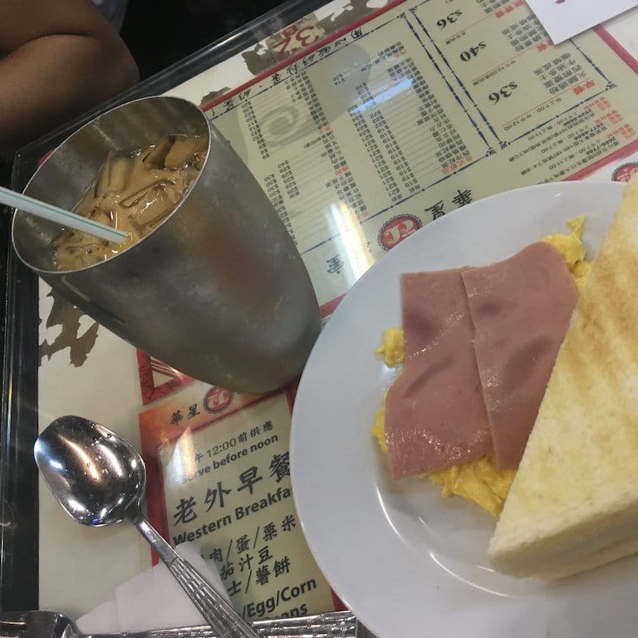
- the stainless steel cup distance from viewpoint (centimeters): 25.8
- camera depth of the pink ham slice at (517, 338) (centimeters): 29.1
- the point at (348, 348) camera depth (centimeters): 31.6
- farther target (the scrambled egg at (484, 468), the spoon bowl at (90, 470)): spoon bowl
